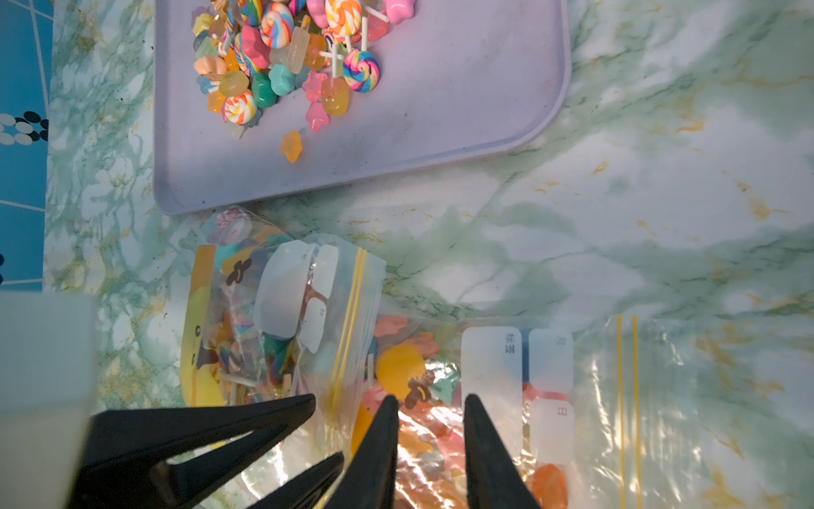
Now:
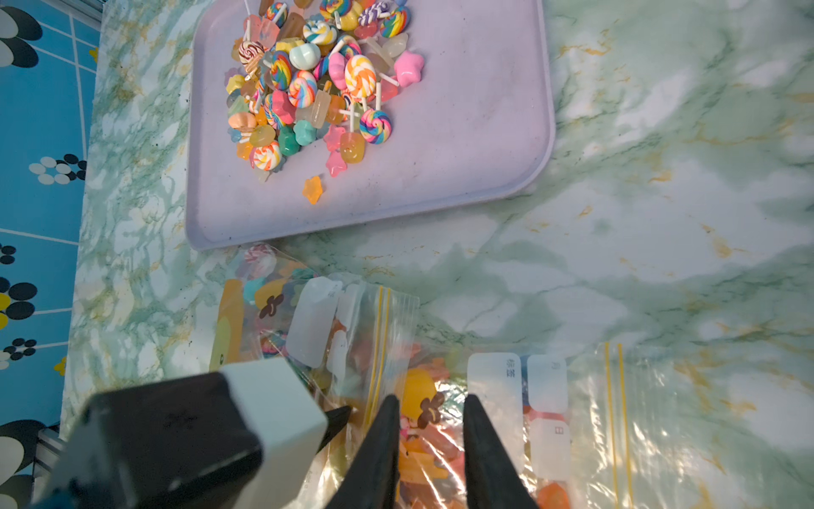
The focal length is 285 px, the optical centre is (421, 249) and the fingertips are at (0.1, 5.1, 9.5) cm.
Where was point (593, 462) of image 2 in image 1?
[598, 445]
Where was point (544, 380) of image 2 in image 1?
[548, 356]
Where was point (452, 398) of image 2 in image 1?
[444, 377]
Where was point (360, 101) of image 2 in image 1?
[344, 41]
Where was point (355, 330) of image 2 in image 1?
[333, 298]
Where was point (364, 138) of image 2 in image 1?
[348, 84]
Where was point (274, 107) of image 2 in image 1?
[244, 47]
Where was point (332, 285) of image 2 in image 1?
[306, 248]
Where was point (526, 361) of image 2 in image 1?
[528, 336]
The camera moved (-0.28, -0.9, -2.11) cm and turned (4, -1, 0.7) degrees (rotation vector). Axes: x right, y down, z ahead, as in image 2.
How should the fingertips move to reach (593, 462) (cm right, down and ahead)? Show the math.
Same point in image 1: (598, 445)
Lens distortion: small
With the camera's turn undone = (598, 445) rotated by (-4, 1, -0.7) degrees = (617, 476)
Disparity in x = 617 − 593 = 24 px
Pixels from centre = 617 − 421 = 196 px
Depth = (focal length × move right − pixels from centre × move ahead) ÷ disparity = (285 × (-0.28) − 196 × (-2.11)) ÷ 24 = (-79.8 − (-413.56)) ÷ 24 = 333.76 ÷ 24 = 13.9 cm
Right of the camera ≈ 8.3 cm
Down from the camera ≈ 9.8 cm
Offset = (right, down, depth) − fingertips = (8.3, 9.8, 13.9) − (0.1, 5.1, 9.5) = (8.2, 4.7, 4.4) cm
Between the fingers? no
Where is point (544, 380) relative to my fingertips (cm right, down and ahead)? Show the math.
Same point in image 1: (548, 356)
Lens distortion: small
With the camera's turn undone = (548, 356) rotated by (-4, 1, -0.7) degrees = (559, 379)
Disparity in x = 559 − 544 = 15 px
Pixels from centre = 559 − 421 = 138 px
Depth = (focal length × move right − pixels from centre × move ahead) ÷ disparity = (285 × (-0.28) − 138 × (-2.11)) ÷ 15 = (-79.8 − (-291.18)) ÷ 15 = 211.38 ÷ 15 = 14.1 cm
Right of the camera ≈ 6.1 cm
Down from the camera ≈ 6.1 cm
Offset = (right, down, depth) − fingertips = (6.1, 6.1, 14.1) − (0.1, 5.1, 9.5) = (6.0, 1.0, 4.6) cm
Between the fingers? no
